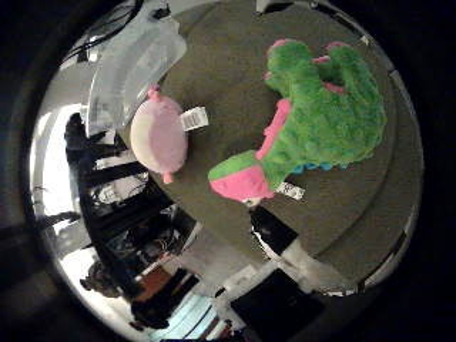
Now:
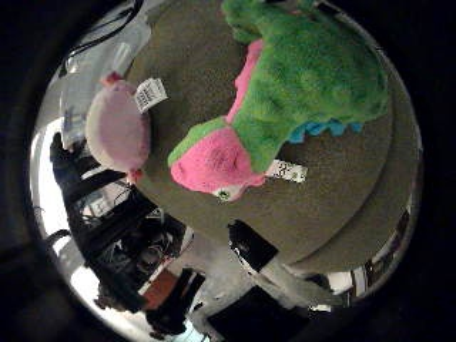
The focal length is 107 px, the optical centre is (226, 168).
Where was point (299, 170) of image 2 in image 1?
[298, 190]
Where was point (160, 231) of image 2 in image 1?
[167, 227]
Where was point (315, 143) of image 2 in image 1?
[311, 174]
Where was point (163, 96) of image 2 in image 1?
[205, 123]
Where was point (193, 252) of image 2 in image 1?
[191, 254]
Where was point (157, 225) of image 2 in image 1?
[166, 222]
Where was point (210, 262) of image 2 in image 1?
[206, 266]
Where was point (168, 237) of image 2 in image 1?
[175, 234]
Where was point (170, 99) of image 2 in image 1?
[210, 125]
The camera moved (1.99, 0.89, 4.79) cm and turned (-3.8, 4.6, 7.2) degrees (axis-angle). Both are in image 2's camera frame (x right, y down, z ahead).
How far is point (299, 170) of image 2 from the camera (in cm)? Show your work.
Match in image 1: (298, 190)
Lens distortion: too large to triangulate
Depth by eye ≈ 8.9 cm
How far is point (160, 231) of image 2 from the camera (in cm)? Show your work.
Match in image 1: (167, 227)
Lens distortion: too large to triangulate
Depth by eye ≈ 44.4 cm
